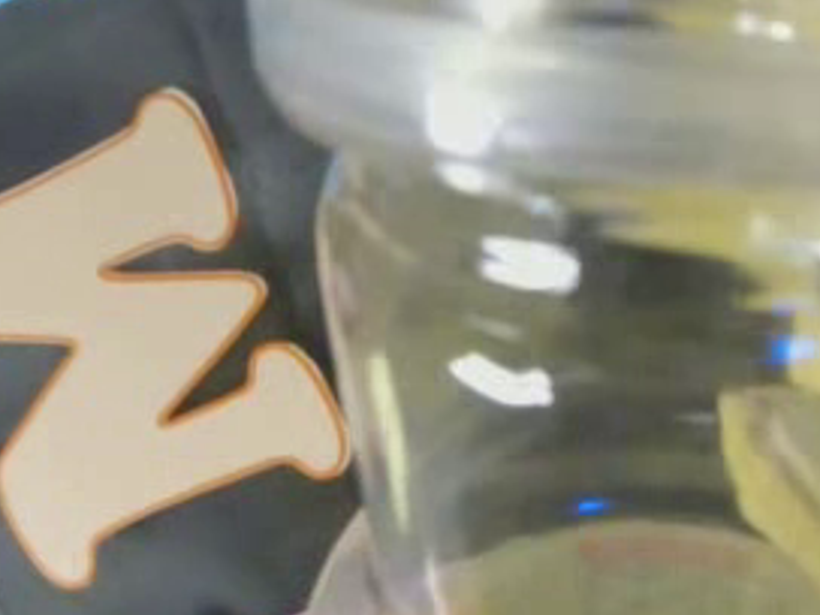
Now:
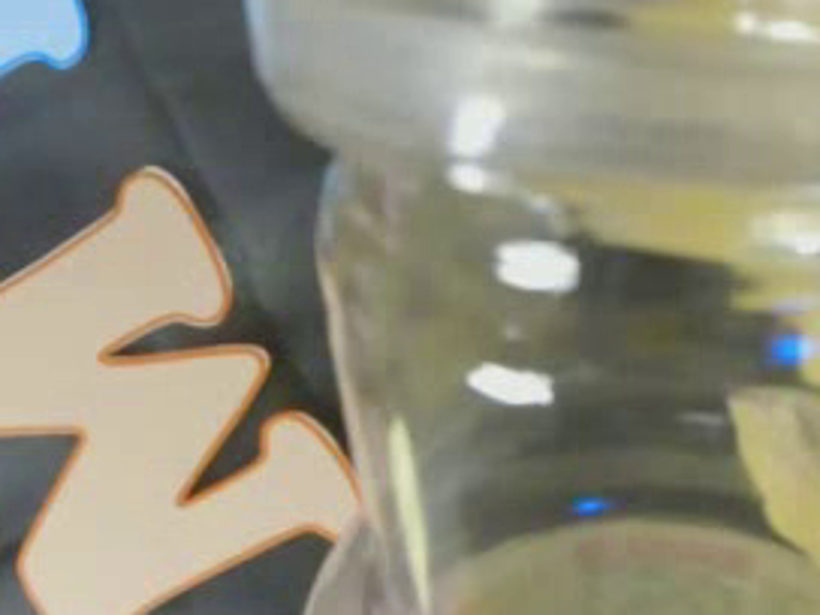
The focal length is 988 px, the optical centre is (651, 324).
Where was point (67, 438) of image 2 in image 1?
[58, 349]
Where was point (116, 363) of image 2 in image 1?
[114, 278]
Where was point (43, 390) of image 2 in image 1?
[40, 299]
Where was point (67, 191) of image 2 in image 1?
[86, 105]
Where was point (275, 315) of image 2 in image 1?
[277, 243]
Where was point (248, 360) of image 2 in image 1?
[245, 287]
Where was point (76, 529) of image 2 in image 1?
[56, 440]
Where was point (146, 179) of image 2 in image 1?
[165, 99]
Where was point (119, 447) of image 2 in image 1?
[107, 362]
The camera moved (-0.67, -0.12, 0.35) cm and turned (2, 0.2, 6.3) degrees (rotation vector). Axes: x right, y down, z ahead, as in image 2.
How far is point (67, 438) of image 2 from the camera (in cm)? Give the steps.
Match in image 1: (58, 349)
Lens distortion: too large to triangulate
Depth by eye ≈ 69.7 cm
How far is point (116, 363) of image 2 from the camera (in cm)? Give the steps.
Match in image 1: (114, 278)
Lens distortion: too large to triangulate
Depth by eye ≈ 70.5 cm
